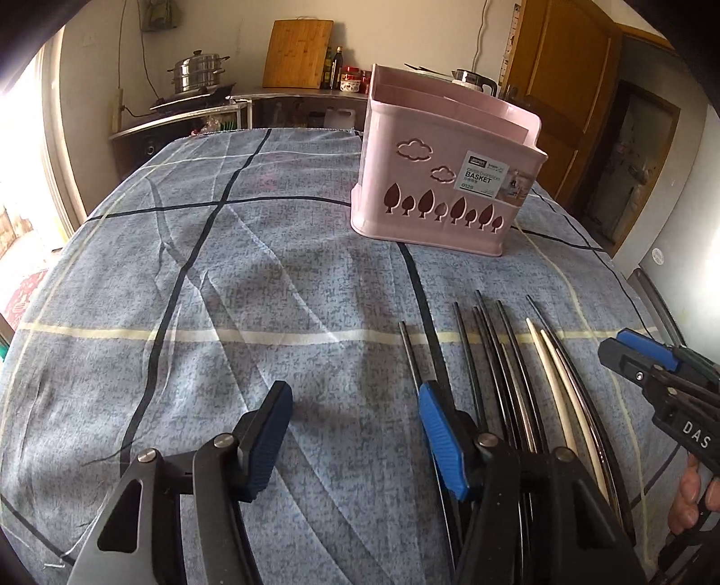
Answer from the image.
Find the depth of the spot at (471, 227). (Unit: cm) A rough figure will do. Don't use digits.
twenty-two centimetres
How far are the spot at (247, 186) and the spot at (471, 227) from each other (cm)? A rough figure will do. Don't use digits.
twenty-three centimetres
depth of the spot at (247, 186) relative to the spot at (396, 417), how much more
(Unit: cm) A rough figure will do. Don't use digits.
thirteen centimetres
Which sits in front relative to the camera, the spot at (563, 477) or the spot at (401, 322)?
the spot at (563, 477)
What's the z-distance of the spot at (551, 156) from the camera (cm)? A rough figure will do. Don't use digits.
one hundred twelve centimetres
